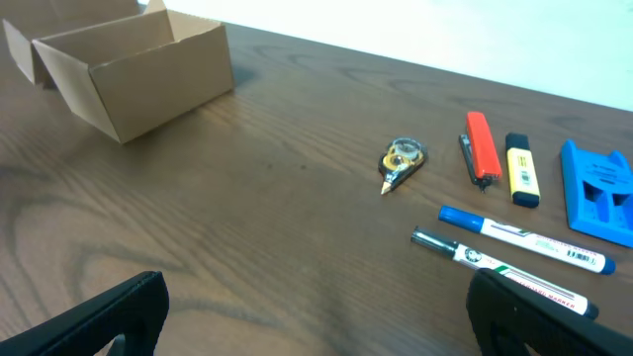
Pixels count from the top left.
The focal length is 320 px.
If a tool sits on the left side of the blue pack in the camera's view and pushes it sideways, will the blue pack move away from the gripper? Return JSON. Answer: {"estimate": "yes"}
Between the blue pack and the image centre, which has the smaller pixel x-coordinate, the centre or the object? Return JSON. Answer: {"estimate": "the centre"}
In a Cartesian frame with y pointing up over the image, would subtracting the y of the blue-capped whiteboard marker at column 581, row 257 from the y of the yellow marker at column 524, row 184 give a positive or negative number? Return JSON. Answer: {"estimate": "positive"}
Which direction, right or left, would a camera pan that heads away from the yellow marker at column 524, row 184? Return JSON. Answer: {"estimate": "left"}
